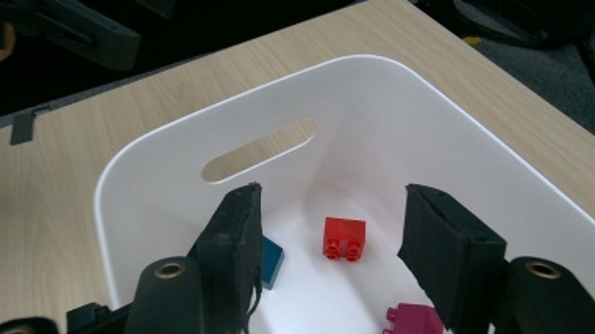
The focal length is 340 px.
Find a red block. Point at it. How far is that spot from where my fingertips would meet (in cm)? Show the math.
Where the fingertips would meet: at (330, 213), depth ≈ 11.2 cm
Red block: at (344, 234), depth ≈ 25.9 cm
Ahead = object depth - fingertip depth = 25.9 - 11.2 = 14.7 cm
Right of the fingertips ≈ 2.3 cm
Down from the fingertips ≈ 2.7 cm
Distance = √(ahead² + right² + down²) = √(14.7² + 2.3² + 2.7²) = 15.1 cm
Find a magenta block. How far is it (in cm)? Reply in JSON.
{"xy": [414, 331], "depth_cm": 22.5}
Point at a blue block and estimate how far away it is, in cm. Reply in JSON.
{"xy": [272, 259], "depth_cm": 26.6}
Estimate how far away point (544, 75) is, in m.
1.353
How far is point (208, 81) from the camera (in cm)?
41.3
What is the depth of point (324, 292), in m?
0.269
